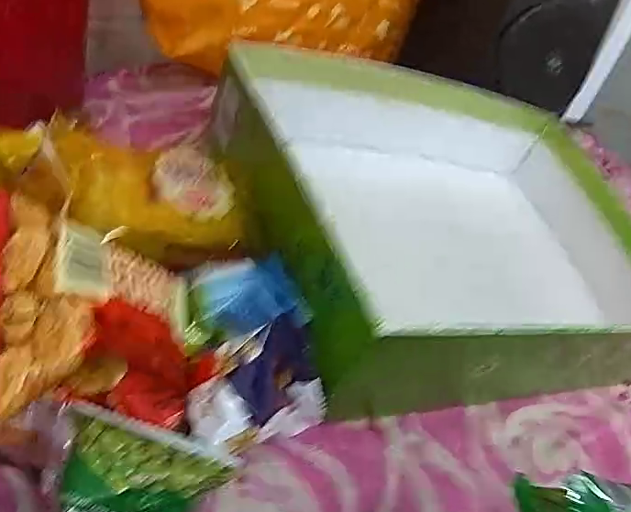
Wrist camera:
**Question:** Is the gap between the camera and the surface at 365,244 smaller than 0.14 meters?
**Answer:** no

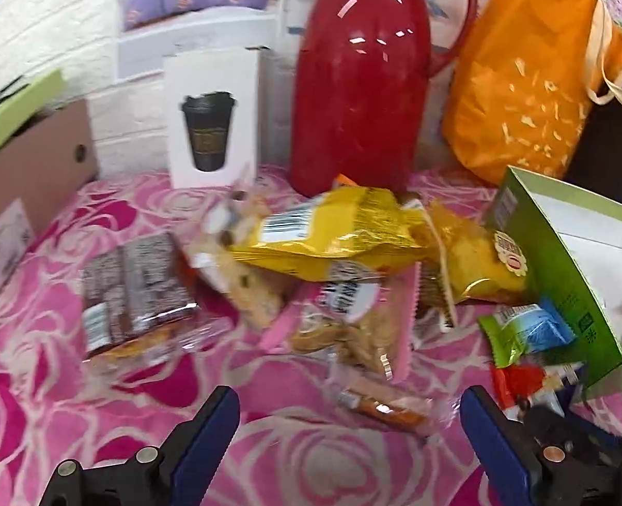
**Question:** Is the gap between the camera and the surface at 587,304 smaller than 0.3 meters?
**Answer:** yes

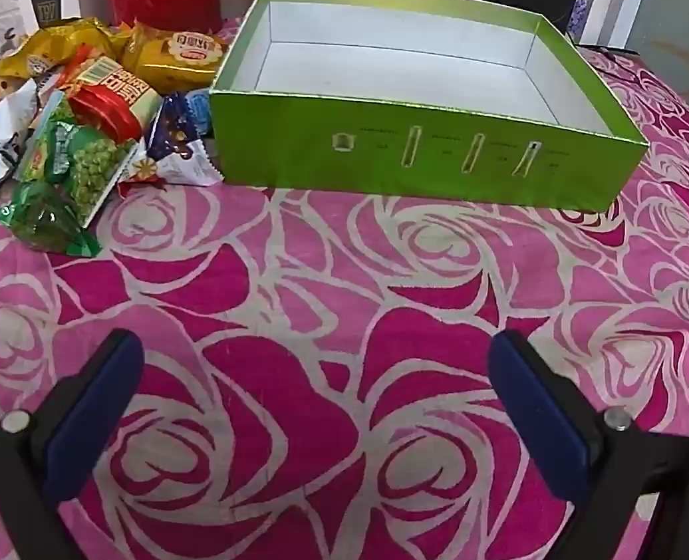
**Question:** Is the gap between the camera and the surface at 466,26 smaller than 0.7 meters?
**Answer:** yes

